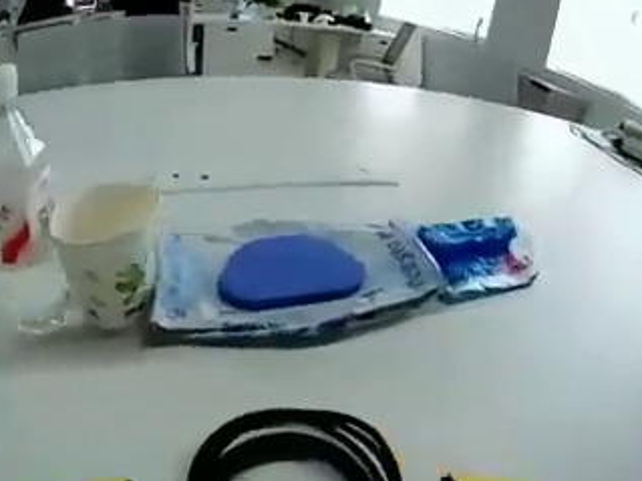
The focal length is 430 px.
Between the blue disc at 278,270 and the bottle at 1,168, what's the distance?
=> 20.2 cm
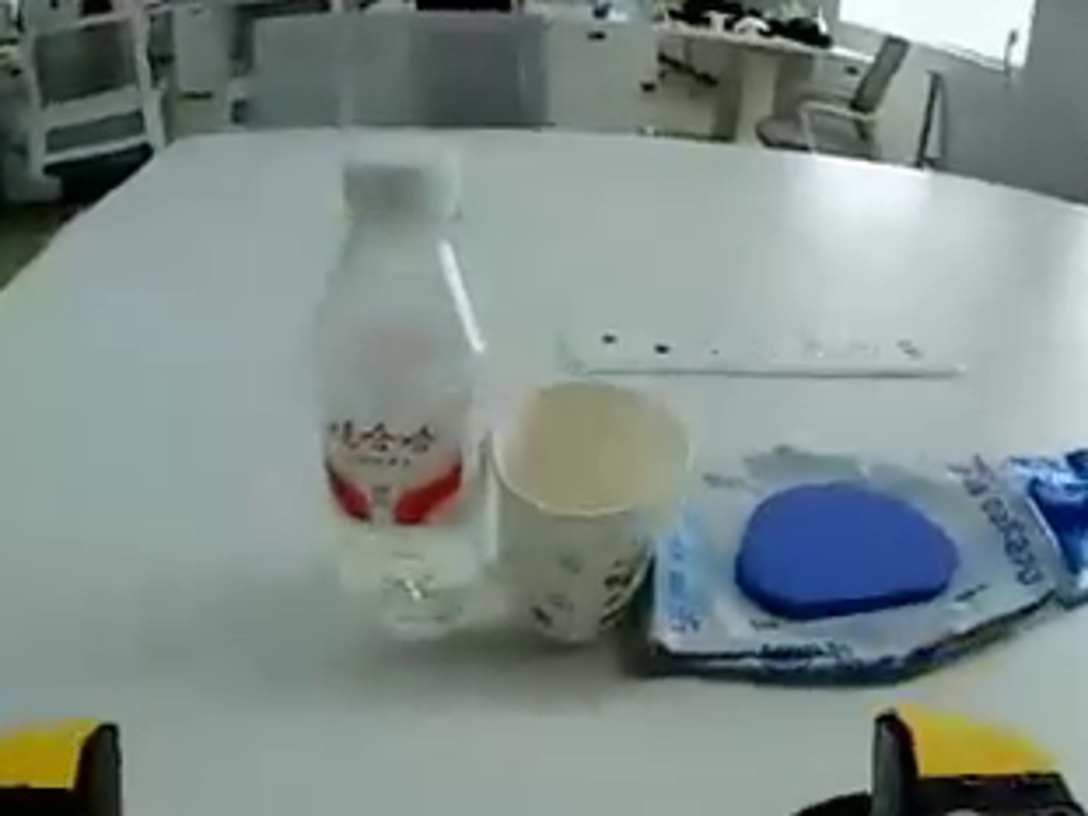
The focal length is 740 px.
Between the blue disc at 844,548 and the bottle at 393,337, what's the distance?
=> 21.8 cm
